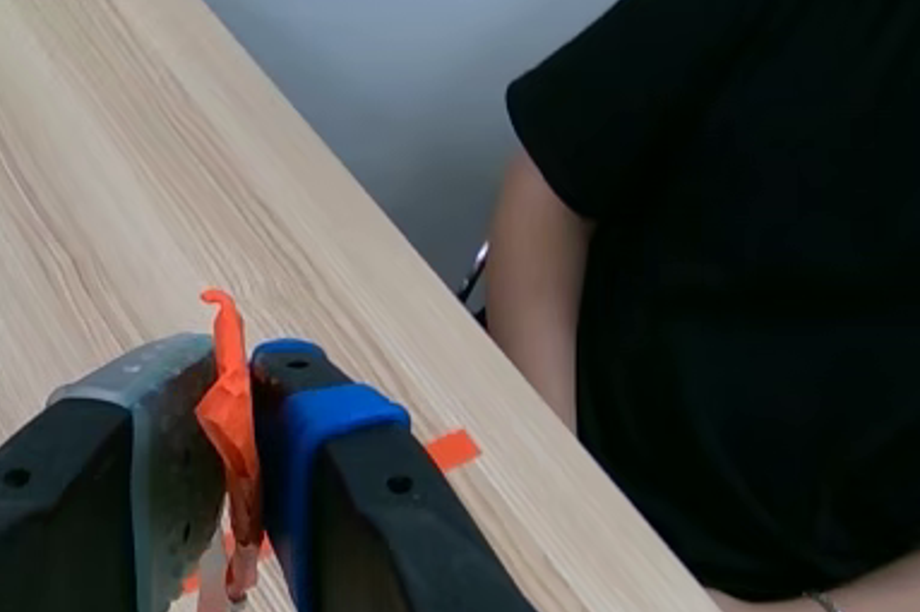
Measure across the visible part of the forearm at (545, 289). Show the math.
Actual size ~ 7.3 cm
Endpoints: (488, 285), (579, 292)
Size in pixels = sqrt((579 - 488)**2 + (292 - 285)**2) = 91 px
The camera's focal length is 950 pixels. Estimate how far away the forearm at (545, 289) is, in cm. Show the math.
Depth = focal length * actual size / size in pixels = 950 * 7.3 / 91 = 76.2 cm
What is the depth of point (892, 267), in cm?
60.4
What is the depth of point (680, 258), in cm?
68.8
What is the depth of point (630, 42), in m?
0.697
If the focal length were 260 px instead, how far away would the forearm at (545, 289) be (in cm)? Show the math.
Depth = focal length * actual size / size in pixels = 260 * 7.3 / 91 = 20.9 cm
